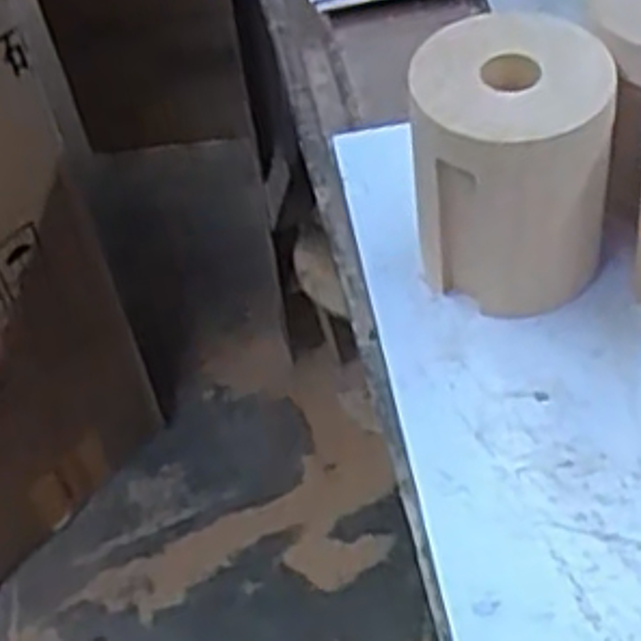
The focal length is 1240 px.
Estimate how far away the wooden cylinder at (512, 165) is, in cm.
50.9
